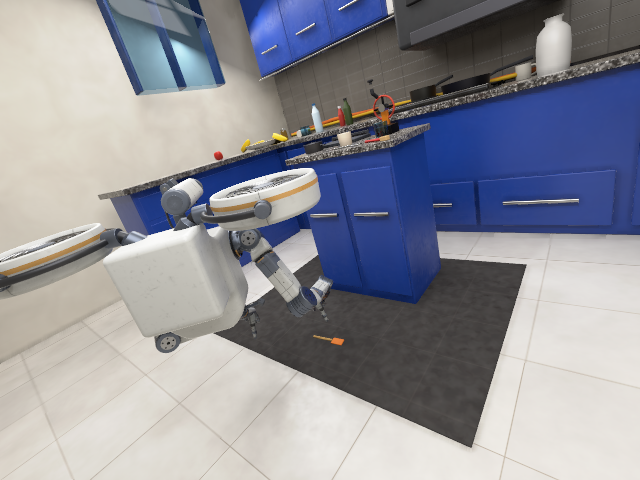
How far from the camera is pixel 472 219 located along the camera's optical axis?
2.154m

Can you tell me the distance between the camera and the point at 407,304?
1.608m

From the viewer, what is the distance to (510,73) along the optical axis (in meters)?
2.124

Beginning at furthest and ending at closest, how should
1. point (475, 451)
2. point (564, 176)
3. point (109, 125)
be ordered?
point (109, 125) > point (564, 176) > point (475, 451)

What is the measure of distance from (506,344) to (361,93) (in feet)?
7.975

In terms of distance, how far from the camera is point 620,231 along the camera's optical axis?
5.598ft

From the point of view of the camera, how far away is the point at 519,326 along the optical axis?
1.287m

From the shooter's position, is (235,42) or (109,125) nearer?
(109,125)

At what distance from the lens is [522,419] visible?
0.941 metres

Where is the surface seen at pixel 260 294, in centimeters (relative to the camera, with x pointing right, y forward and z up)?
(-42.1, 215.6, -38.5)

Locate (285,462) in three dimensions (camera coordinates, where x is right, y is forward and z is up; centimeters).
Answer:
(-11.4, 100.4, -73.2)

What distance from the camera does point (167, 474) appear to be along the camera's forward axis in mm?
1070

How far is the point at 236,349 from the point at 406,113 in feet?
6.060

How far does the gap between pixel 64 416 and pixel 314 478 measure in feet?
4.442

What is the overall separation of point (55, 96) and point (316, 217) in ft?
7.640

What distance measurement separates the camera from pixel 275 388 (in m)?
1.311

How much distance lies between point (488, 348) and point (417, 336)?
0.922 feet

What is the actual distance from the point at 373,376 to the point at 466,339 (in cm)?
42.6

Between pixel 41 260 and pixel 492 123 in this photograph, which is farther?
pixel 492 123

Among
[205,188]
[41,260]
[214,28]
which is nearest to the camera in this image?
[41,260]

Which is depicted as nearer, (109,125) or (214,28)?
(109,125)

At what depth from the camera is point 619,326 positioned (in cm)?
116.2

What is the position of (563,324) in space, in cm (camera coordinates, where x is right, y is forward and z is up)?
(98.8, 123.8, -34.3)
